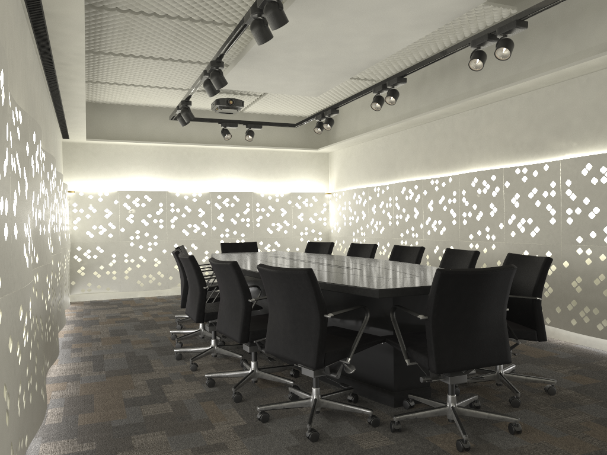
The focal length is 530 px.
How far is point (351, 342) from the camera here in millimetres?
2503

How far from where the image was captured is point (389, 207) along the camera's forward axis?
249 inches

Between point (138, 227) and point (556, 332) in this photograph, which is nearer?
point (556, 332)

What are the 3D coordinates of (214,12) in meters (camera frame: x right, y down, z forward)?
(-0.65, -1.57, 3.83)

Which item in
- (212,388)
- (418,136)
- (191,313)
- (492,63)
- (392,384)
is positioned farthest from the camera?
(418,136)

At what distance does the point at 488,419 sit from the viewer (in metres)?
2.51

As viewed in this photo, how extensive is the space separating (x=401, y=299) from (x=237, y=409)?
1011 mm

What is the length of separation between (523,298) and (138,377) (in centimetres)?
235

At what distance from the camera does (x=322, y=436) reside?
2.34 metres

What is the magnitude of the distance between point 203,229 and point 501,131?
4.08 metres

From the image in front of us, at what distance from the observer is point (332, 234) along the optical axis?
775 centimetres

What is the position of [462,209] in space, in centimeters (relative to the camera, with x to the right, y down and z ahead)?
(154, -18, 509)

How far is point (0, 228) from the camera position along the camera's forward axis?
4.69ft

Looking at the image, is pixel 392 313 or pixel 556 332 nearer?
pixel 392 313

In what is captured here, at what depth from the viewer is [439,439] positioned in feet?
7.52

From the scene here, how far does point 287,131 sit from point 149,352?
15.1 feet

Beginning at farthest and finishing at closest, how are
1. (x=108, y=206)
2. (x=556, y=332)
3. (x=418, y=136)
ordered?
(x=108, y=206)
(x=418, y=136)
(x=556, y=332)

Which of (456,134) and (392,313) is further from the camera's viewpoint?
(456,134)

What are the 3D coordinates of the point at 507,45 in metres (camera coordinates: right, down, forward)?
(1.16, -1.03, 2.98)

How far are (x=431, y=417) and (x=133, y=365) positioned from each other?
2.07 meters

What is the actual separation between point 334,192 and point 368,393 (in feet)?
16.8

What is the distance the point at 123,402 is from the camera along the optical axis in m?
2.83

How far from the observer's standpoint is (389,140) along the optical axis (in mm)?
6417
